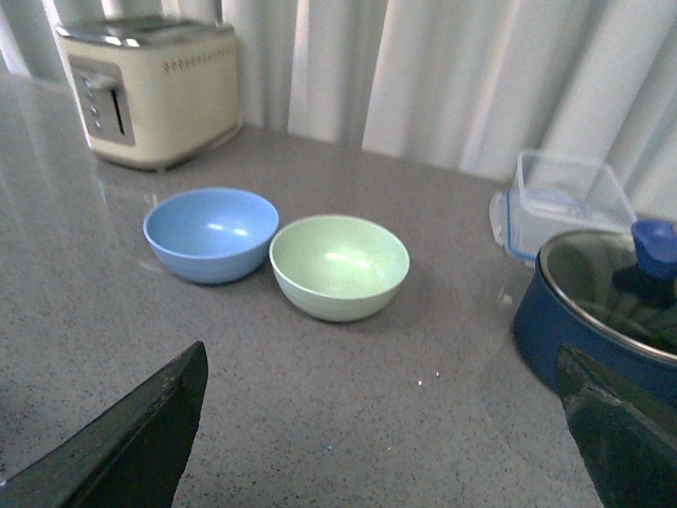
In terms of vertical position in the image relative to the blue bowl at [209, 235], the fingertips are further down.
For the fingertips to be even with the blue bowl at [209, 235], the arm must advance 35.1 centimeters.
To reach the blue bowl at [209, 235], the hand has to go left.
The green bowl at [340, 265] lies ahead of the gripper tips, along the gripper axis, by 32.2 centimeters.
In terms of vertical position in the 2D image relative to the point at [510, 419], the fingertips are further up.
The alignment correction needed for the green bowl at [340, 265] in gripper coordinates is 0.8 centimeters to the left and 16.8 centimeters down.
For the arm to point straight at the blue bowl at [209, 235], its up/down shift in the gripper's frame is 14.7 centimeters down.
